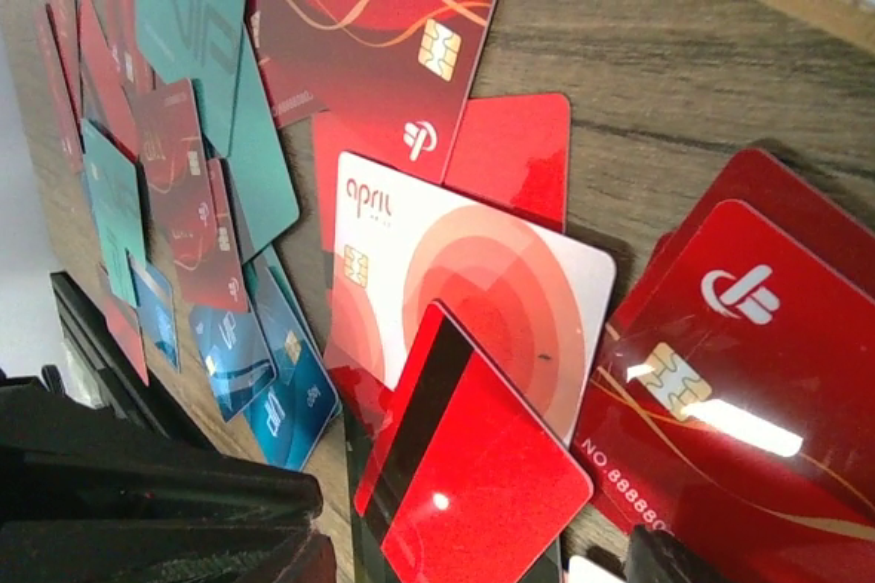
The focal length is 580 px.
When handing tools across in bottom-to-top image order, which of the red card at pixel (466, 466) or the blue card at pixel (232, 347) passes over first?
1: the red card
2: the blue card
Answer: 1
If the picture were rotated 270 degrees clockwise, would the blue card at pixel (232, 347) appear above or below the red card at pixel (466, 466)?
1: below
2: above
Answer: 1
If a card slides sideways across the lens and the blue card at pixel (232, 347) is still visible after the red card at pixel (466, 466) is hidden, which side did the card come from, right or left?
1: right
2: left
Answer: 1
